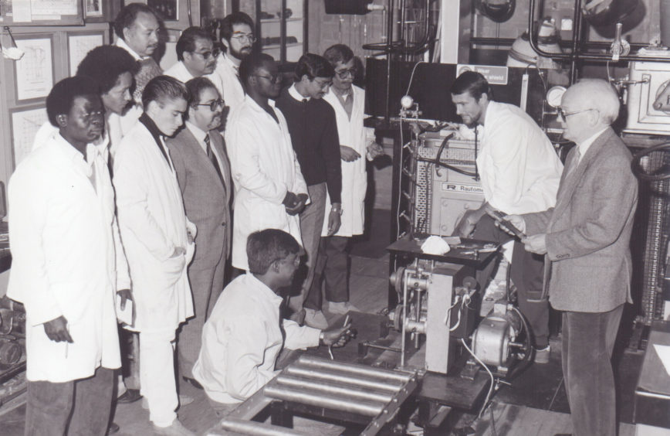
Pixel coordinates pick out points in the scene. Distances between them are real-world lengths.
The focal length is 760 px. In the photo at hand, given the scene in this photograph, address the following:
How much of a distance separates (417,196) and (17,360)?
2432 millimetres

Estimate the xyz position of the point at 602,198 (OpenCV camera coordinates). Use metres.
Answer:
(1.00, -0.07, 2.85)

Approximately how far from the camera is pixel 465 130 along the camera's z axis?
4508mm

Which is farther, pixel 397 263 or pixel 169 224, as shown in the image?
pixel 397 263

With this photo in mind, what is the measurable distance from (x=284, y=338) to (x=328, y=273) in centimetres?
171

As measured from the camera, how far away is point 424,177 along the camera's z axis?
465 cm

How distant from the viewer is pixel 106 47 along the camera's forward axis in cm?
350

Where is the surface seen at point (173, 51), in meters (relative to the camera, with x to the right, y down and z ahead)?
(-1.09, -1.12, 5.11)

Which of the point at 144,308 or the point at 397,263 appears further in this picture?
the point at 397,263

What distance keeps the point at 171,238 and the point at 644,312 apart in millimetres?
3065

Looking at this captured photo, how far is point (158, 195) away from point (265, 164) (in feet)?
2.97

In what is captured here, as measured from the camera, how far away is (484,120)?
3.80m

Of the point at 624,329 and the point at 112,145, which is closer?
the point at 112,145

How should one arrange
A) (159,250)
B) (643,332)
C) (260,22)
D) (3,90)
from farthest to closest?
(260,22) > (643,332) > (3,90) > (159,250)

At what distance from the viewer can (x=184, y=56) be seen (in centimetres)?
430

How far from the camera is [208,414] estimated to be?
141 inches

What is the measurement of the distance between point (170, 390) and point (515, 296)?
2.06 metres

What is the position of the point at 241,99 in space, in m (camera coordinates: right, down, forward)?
(-0.58, -0.74, 4.72)

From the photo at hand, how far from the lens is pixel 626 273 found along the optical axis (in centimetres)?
297

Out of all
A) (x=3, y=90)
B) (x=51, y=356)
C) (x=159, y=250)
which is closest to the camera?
(x=51, y=356)

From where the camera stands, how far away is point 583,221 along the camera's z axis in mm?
2939

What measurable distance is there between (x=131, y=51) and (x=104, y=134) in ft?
3.21

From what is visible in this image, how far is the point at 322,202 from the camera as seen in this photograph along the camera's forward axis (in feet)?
15.0
